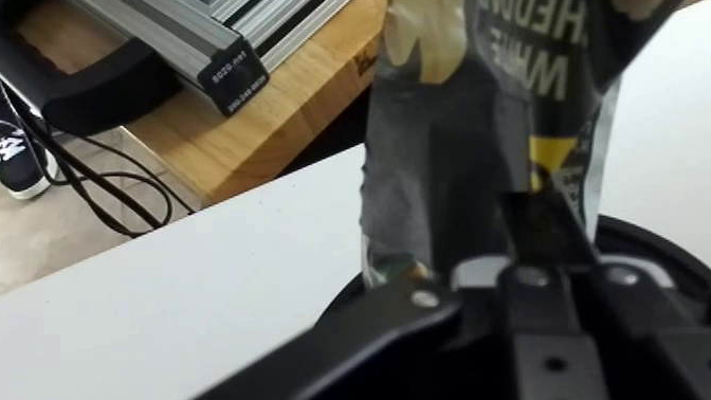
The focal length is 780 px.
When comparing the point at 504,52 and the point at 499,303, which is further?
the point at 504,52

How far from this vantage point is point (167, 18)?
1.611 ft

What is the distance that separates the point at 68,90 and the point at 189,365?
0.201 m

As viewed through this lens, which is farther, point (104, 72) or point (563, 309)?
point (104, 72)

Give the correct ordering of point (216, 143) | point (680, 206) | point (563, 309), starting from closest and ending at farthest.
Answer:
point (563, 309)
point (680, 206)
point (216, 143)

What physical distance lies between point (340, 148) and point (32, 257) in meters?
1.165

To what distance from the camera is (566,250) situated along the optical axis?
14.0 cm

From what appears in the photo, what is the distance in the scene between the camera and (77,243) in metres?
1.471

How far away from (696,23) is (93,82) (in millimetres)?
352

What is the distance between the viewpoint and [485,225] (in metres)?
0.174

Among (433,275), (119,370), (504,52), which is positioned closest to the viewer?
(504,52)

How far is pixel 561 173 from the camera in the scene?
0.160 metres

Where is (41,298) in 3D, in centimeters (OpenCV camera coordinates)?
(-17.3, 5.4, 44.0)

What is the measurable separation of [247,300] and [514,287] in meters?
0.286

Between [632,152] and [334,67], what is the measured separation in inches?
7.39

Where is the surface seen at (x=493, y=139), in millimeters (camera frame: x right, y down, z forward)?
(31, -14, 170)

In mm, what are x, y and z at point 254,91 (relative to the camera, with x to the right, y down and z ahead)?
(-62, -67, 476)

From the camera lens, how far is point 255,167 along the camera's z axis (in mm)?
461

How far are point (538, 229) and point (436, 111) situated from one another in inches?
1.83

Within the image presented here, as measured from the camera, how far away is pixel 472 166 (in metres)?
0.175

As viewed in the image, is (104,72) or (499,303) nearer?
(499,303)

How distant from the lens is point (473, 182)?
176 mm

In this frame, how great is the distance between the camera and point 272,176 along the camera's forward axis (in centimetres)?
47.3
